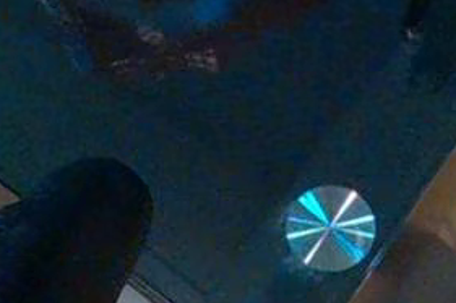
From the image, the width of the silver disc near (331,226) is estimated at 0.028 meters.
